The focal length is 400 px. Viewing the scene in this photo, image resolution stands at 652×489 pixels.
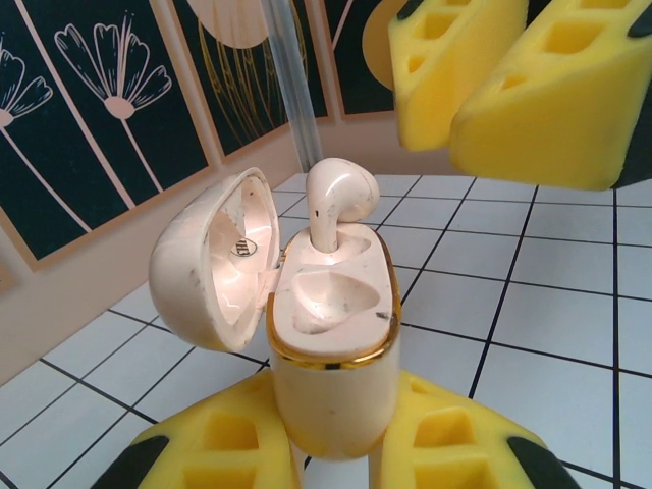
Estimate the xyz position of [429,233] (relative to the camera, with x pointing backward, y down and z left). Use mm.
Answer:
(-574, -18, -150)

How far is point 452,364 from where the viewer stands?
1.214 feet

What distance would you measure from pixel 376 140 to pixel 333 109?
0.377 ft

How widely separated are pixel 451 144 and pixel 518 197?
0.588 meters

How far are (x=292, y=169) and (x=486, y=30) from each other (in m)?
0.827

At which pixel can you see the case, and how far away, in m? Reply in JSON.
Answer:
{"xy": [331, 336], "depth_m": 0.061}

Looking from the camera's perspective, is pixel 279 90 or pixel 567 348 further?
pixel 279 90

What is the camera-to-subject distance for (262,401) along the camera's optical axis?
7.5 cm

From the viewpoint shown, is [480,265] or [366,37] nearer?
[480,265]

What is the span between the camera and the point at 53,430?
1.313 feet

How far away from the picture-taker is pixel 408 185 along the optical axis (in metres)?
0.733

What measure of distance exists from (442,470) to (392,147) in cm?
81.8

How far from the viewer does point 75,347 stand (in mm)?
513

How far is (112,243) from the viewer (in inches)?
22.73

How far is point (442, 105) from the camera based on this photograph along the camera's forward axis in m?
0.104

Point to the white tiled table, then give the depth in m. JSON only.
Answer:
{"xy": [550, 326], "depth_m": 0.383}

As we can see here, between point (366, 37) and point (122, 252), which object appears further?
point (366, 37)

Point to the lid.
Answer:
(216,263)

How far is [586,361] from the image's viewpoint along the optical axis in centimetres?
34.2

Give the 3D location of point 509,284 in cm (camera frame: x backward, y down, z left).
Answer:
(-44.6, 4.2, -20.7)
